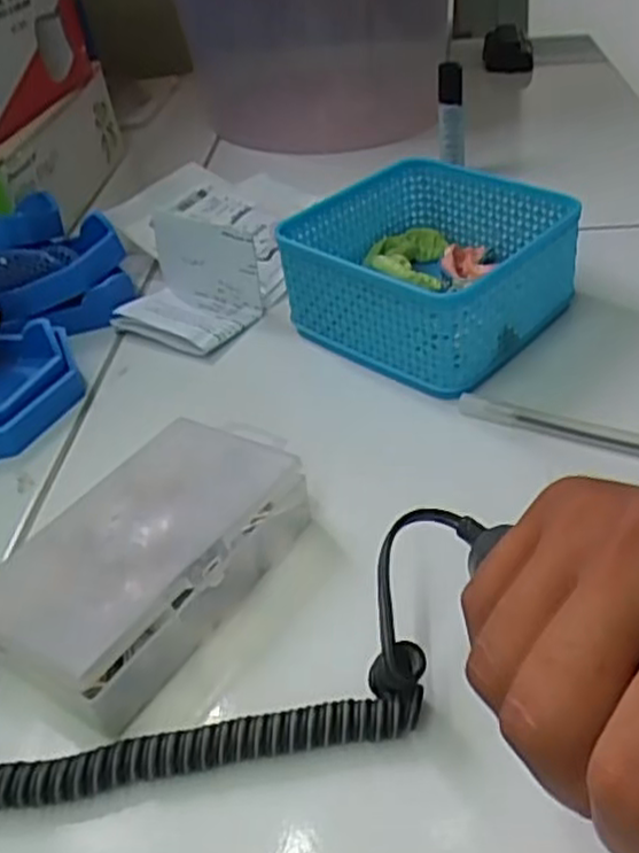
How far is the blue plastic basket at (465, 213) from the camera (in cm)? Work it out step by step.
Endpoints: (284, 277), (575, 277)
Actual size ~ 16.6 cm
Size in the image = 575 - 284 = 291 px
Focal length ~ 790 px
Depth = focal length * actual size / size in the image = 790 * 16.6 / 291 = 45.1 cm
